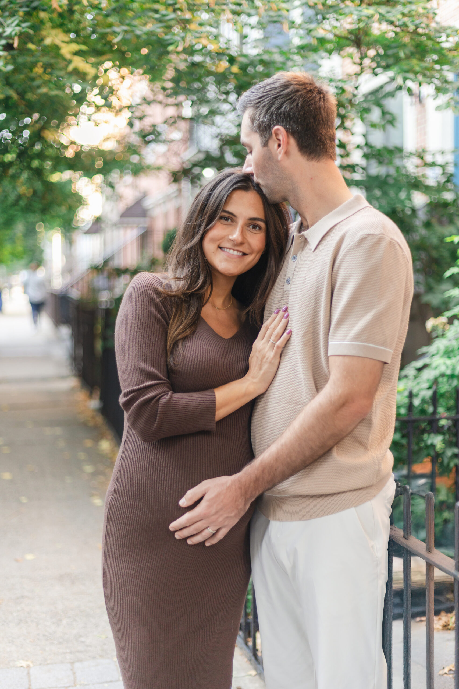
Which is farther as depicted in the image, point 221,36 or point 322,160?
point 221,36

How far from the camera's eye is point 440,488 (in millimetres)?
4367

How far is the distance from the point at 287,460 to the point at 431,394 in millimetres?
2691

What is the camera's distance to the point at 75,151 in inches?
253

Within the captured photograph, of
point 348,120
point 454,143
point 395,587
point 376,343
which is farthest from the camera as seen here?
point 454,143

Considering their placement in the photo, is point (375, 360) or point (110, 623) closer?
point (375, 360)

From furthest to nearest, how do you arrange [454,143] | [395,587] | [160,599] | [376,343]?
[454,143]
[395,587]
[160,599]
[376,343]

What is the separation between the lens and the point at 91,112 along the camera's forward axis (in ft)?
17.0

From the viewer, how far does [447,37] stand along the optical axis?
414cm

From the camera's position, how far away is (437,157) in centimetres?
695

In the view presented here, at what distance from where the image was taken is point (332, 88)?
455 centimetres

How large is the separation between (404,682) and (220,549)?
26.3 inches

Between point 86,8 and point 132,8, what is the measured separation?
0.29m

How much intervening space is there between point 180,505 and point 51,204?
794cm

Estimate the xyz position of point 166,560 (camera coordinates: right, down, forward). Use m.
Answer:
(-0.19, 0.66, 2.00)

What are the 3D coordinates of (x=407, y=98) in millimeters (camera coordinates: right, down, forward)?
(2272, -3143, 8305)

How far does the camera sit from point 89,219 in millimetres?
13656

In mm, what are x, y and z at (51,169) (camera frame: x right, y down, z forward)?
(-1973, -1941, 7211)

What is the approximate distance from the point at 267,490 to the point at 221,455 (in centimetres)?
19

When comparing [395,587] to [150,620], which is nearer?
[150,620]

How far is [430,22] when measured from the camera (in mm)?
4148

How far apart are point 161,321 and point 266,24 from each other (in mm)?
3484

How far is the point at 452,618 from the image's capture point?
3826mm
